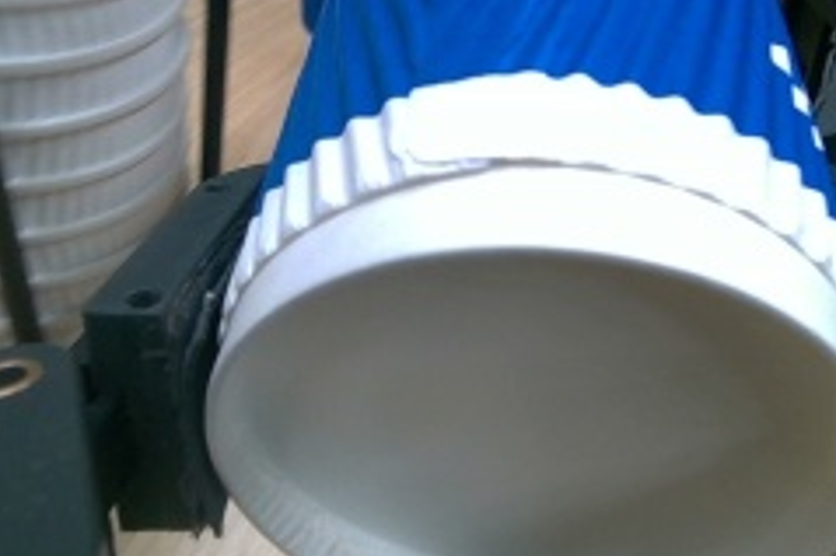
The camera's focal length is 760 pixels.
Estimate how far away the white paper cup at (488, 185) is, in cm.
7.0
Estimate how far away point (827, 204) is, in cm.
6.7
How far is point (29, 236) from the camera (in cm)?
16.7
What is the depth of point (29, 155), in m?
0.158
